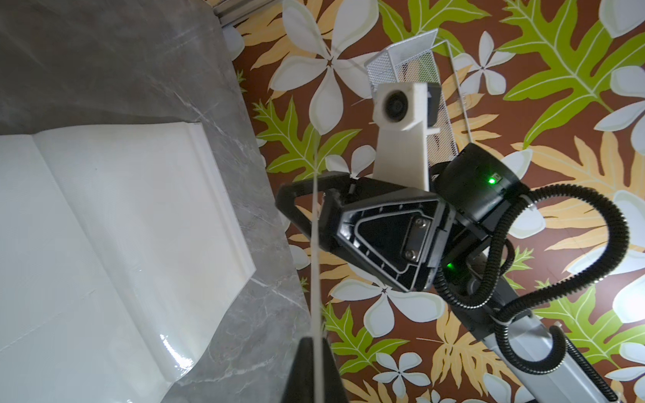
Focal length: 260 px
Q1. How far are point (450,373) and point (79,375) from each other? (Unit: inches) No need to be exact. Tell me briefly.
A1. ~30 inches

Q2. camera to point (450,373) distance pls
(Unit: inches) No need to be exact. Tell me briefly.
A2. Maybe 26 inches.

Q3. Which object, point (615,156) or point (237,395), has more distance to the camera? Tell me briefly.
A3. That's point (615,156).

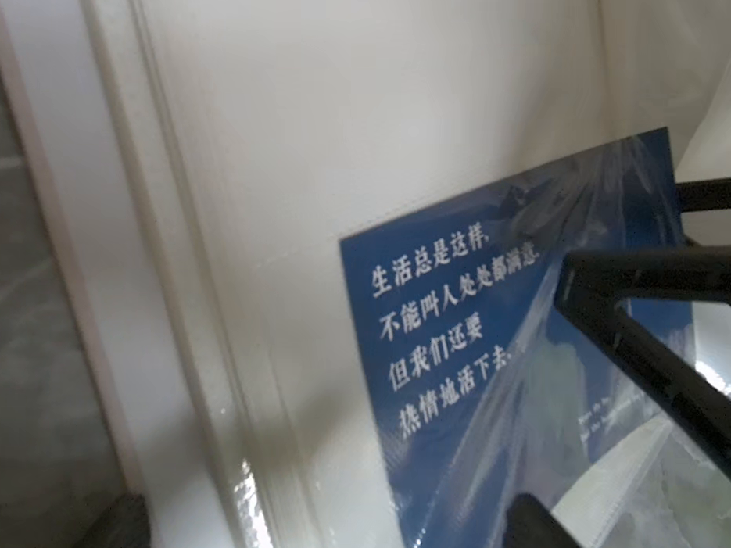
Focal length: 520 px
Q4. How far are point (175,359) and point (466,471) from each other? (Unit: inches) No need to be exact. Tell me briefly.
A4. ~3 inches

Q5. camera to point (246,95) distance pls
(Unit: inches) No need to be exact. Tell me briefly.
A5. Maybe 4 inches.

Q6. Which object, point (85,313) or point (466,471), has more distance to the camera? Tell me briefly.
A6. That's point (466,471).

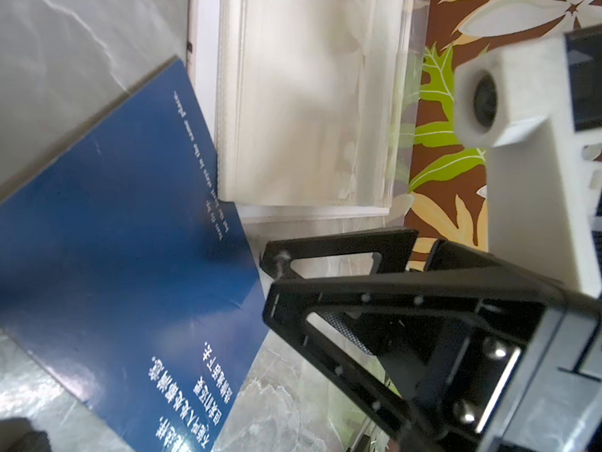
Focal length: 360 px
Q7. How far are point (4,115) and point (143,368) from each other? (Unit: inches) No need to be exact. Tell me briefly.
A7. ~3 inches

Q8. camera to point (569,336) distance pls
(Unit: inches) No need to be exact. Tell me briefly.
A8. Maybe 5 inches.

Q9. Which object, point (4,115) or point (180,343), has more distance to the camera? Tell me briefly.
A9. That's point (180,343).

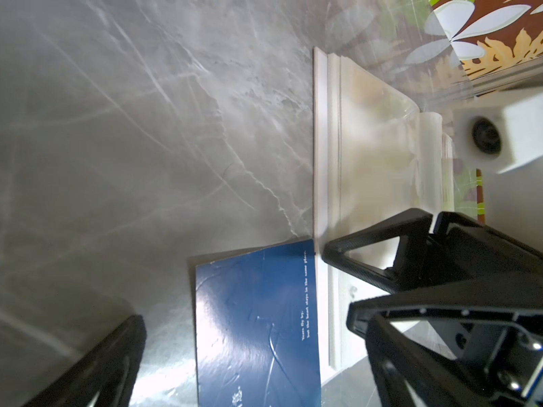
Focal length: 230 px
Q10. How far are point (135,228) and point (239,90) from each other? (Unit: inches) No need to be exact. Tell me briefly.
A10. ~4 inches

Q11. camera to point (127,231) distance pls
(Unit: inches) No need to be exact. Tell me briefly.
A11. Maybe 4 inches.

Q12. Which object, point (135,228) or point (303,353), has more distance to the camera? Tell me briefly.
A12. That's point (303,353).

